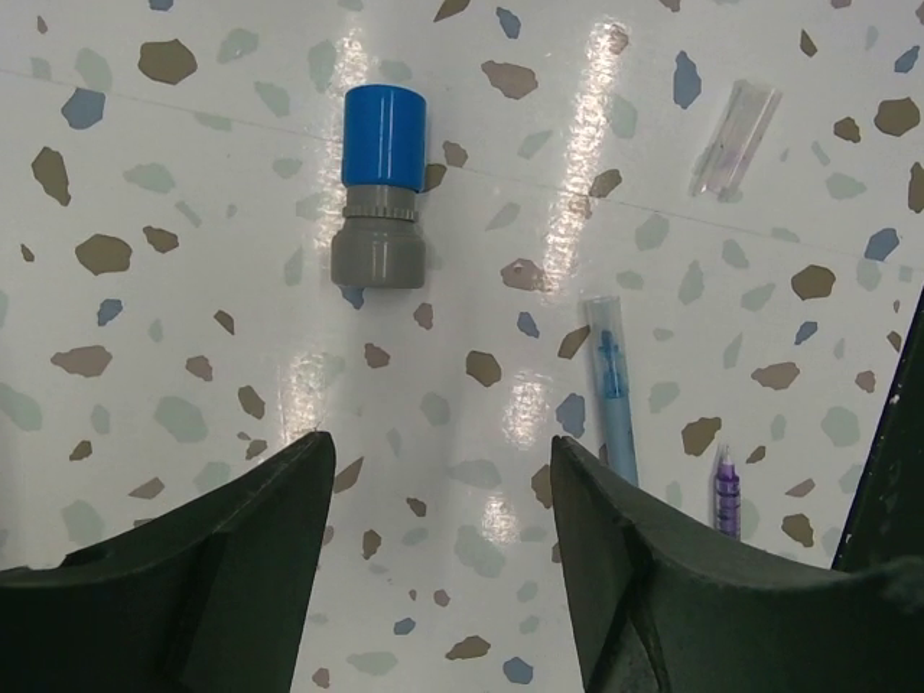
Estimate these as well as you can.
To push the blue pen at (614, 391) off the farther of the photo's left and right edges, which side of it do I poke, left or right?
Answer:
Right.
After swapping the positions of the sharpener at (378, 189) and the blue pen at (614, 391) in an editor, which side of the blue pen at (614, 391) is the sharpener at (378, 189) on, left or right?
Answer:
Right.
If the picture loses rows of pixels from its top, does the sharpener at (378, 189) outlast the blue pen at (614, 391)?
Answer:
No.
